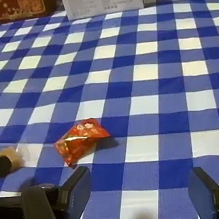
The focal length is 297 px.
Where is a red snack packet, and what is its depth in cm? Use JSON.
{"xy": [81, 139], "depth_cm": 24.4}
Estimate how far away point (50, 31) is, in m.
0.460
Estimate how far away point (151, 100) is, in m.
0.292
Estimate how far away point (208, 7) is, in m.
0.437
